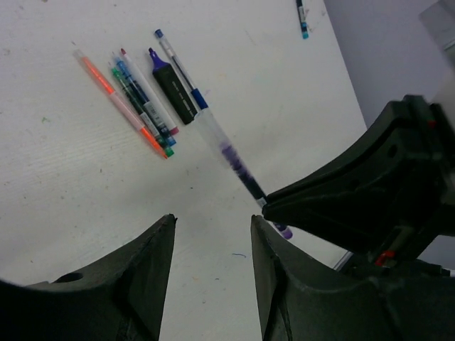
Give the lateral move that would center the gripper on the black highlighter. (in cm) Leave out the unit. Positive means right.
=> -7.1
After a 46 centimetres push forward along its pointing axis, is the end effector still shy of the blue pen near (139, 94)?
=> no
Which way, and how far, should the hand shift sideways to be centered on the blue pen near (139, 94) (cm)? Leave out the unit. Count right as positive.
=> -9.6
tcp to the black highlighter along the approach axis, how far
(in cm) Leave out the unit.
=> 22.8
Report the distance the marker near (100, 79) lies ahead of the fingertips along the gripper's heading. (in cm) Leave out the unit.
=> 19.0
Should the end effector go left or right so it's aligned with the marker near (100, 79)?
=> left
